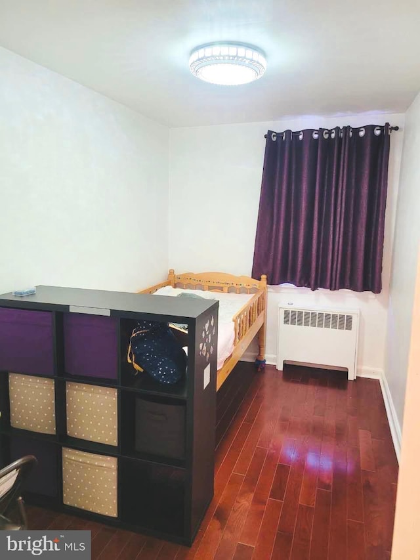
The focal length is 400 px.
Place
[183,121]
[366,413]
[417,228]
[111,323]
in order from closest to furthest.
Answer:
[111,323]
[417,228]
[366,413]
[183,121]

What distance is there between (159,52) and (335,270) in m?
2.50

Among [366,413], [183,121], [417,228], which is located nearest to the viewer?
[417,228]

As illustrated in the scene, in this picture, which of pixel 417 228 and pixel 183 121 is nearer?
pixel 417 228

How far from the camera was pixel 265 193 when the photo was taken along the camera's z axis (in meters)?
3.99

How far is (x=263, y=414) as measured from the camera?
320 centimetres

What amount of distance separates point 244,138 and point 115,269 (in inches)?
75.9

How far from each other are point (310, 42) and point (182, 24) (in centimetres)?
67

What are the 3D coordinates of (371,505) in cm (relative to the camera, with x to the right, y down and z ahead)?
(88, 123, 217)

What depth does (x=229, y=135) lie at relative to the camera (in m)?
4.13

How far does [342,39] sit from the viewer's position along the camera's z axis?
1.99 metres

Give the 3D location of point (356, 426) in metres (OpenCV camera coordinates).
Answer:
(1.12, 1.13, 3.04)

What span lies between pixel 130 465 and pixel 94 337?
68cm

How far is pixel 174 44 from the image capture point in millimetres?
2084

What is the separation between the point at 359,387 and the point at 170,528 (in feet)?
8.03

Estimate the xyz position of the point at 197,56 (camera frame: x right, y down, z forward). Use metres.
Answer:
(-0.07, -1.20, 2.13)

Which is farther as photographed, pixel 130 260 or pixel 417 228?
pixel 130 260

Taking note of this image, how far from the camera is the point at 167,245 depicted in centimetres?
445

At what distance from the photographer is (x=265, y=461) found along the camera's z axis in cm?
257

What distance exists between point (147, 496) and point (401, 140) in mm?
3541

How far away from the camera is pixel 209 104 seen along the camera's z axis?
10.8 ft

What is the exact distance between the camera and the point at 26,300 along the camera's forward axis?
6.50 ft

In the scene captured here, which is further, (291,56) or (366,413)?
(366,413)
